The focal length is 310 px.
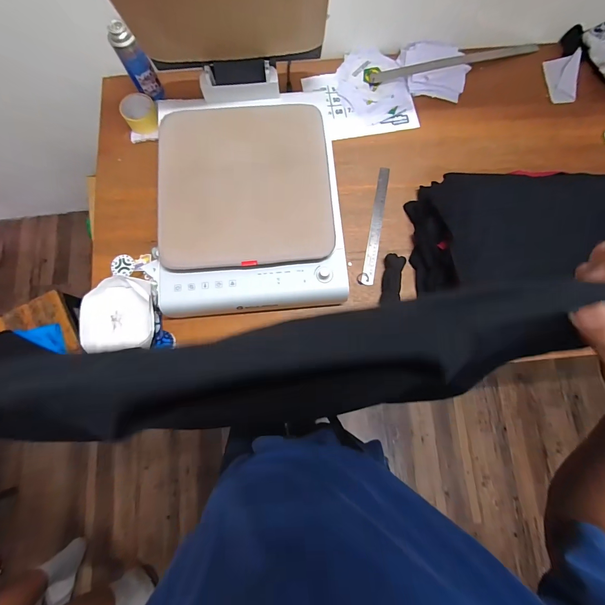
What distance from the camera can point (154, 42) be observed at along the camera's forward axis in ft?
2.20

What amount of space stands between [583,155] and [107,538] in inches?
88.77

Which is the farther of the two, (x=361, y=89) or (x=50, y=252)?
(x=50, y=252)

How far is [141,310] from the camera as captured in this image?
0.76 m

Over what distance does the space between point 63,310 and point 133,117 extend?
0.64m

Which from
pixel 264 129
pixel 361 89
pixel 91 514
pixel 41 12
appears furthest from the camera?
pixel 41 12

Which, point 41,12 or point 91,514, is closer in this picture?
point 91,514

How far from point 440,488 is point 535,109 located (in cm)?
149.4

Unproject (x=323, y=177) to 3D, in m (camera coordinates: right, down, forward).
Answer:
(0.048, -0.289, 0.717)

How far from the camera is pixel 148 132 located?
2.769 feet

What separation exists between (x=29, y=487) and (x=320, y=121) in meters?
1.90

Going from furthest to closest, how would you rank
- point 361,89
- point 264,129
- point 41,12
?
point 41,12, point 361,89, point 264,129

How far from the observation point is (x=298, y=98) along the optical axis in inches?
30.72

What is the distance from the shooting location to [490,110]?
884 mm

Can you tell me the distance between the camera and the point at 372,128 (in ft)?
2.82

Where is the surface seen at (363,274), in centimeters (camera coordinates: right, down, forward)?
(15.3, -7.0, 77.8)

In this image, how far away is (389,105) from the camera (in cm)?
85.8

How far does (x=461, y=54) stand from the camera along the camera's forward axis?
860mm

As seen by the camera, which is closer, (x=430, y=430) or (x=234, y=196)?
(x=234, y=196)

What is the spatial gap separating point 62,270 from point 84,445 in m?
0.89

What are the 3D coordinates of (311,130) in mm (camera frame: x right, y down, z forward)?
(20, -399, 720)

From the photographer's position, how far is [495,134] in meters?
0.86

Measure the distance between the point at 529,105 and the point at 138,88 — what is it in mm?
1079
